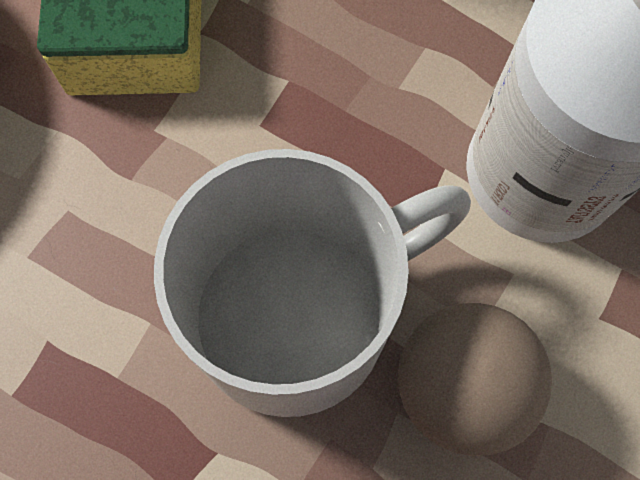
The picture puts the mug at (291, 275) at a depth of 328 mm.
The ball at (474, 379) has a depth from the camera of 264 mm.
The estimated depth of the spot at pixel (362, 280) from the camera is 328 mm.
The camera sees the spot at pixel (270, 257) at a depth of 331 mm.
The distance between the lens and the spot at pixel (609, 124) is 238 mm.
The estimated depth of the spot at pixel (147, 227) from the camera is 338 mm.
The depth at the spot at pixel (337, 314) is 323 mm.
Judging by eye, the spot at pixel (499, 198) is 320 mm from the camera.
